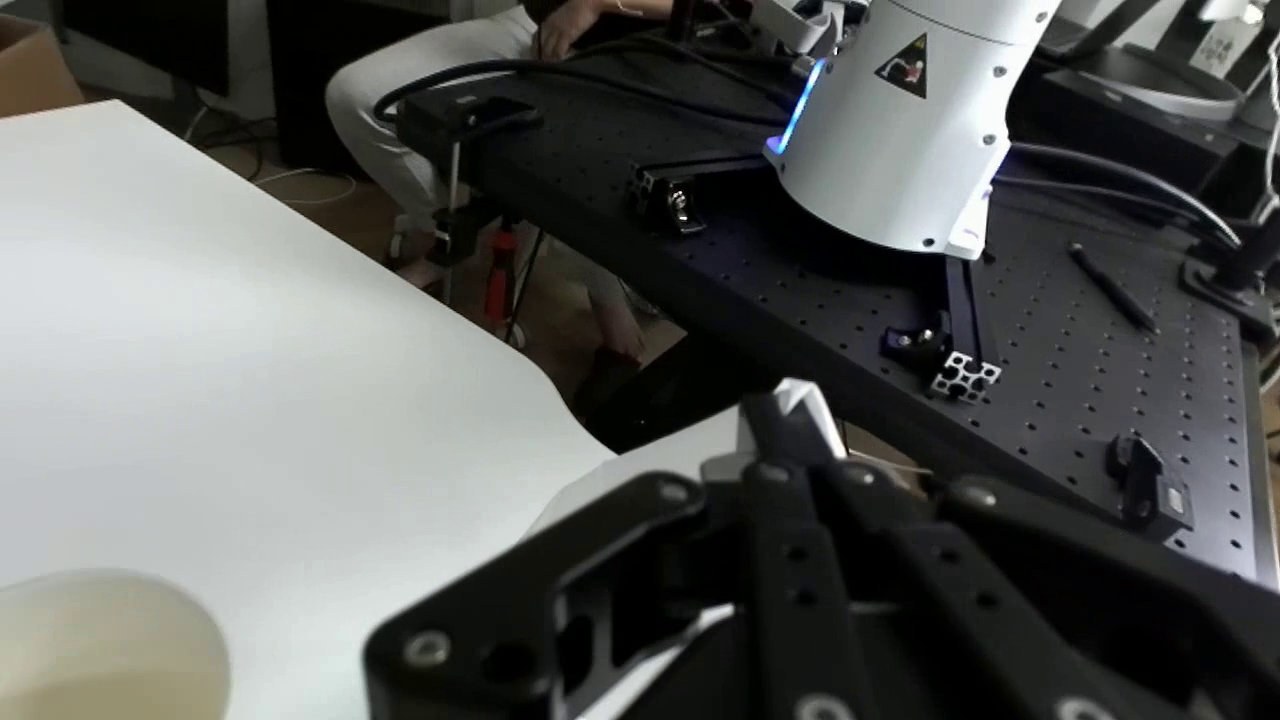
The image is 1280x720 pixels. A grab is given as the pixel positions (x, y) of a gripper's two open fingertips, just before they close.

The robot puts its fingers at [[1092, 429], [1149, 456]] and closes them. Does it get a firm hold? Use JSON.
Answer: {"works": false, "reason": "off_balance"}

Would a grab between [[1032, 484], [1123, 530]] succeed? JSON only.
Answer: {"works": false, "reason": "finger_hits_object"}

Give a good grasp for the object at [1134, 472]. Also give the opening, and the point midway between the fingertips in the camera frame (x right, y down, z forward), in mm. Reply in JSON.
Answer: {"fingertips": [[1080, 485], [1197, 539]], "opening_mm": 65, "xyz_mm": [272, 82, 405]}

